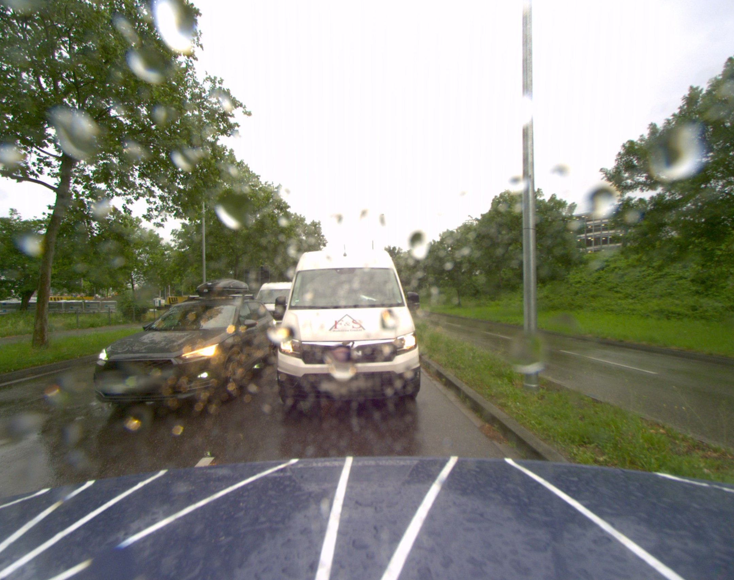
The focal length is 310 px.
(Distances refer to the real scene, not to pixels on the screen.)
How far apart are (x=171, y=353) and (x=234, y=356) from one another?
93 centimetres

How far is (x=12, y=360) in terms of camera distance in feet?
24.8

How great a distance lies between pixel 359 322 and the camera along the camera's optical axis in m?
4.35

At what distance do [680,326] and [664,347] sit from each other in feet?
21.2

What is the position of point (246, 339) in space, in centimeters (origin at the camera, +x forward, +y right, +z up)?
(566, -229, -94)

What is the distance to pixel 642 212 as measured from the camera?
11.2 m

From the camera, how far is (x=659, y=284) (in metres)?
21.8

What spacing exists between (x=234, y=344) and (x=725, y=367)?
11.8 m

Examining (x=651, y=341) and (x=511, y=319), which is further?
(x=511, y=319)

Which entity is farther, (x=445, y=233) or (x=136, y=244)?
(x=445, y=233)

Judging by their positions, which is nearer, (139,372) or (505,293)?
(139,372)

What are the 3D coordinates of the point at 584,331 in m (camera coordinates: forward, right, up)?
(14.31, 9.58, -1.90)

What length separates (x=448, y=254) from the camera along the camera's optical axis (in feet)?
124

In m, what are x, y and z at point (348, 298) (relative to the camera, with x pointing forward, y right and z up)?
(6.13, -0.40, -0.19)

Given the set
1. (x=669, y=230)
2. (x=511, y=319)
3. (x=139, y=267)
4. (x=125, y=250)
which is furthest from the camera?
(x=511, y=319)

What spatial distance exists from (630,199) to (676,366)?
6640 mm

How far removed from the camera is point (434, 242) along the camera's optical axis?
39.6m

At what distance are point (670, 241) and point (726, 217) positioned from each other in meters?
3.06

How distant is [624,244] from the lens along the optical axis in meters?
12.8

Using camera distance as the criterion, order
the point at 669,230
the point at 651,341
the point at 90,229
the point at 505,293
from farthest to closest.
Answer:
the point at 505,293 > the point at 90,229 > the point at 651,341 > the point at 669,230

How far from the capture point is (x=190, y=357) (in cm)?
411

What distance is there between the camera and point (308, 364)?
3.79 meters

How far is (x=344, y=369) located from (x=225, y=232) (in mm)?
21064
